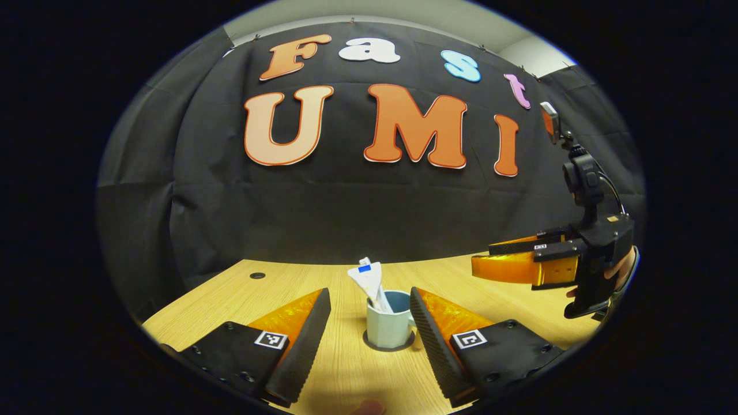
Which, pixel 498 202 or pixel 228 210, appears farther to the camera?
pixel 498 202

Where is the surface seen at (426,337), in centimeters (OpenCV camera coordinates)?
(3.5, 8.7, 8.4)

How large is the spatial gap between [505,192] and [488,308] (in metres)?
0.598

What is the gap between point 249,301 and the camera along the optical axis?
353mm

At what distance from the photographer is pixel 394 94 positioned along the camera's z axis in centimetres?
51.1

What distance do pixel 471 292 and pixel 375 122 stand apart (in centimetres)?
65.9

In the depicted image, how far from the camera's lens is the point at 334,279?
54.5cm

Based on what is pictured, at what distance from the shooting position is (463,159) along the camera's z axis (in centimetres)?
60.8

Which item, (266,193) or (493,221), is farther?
(493,221)

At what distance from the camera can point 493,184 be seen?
650 millimetres

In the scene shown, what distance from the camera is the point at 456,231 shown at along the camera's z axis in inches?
26.65

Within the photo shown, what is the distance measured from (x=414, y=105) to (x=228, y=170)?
70.8cm

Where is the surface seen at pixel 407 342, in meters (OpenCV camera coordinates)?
(0.072, 0.273, 0.256)

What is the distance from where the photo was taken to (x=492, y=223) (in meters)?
0.688

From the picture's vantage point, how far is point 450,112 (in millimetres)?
548

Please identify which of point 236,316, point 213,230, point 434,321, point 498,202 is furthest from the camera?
point 498,202

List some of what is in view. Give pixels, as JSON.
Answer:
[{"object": "light wooden desktop", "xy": [346, 369]}]

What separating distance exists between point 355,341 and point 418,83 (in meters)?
0.889
